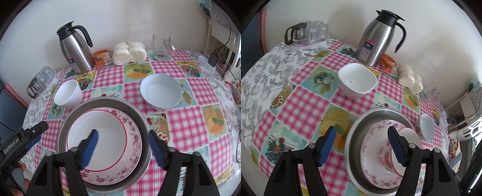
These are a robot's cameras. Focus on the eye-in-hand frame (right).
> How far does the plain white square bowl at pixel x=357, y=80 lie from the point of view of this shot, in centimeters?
32.8 cm
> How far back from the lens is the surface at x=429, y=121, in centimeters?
31.1 cm
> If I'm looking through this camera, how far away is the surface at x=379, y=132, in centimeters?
22.4 cm
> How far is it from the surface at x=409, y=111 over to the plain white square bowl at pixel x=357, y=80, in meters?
0.247 m
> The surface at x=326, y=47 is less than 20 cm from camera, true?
No
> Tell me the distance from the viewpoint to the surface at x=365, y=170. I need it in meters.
0.152 m
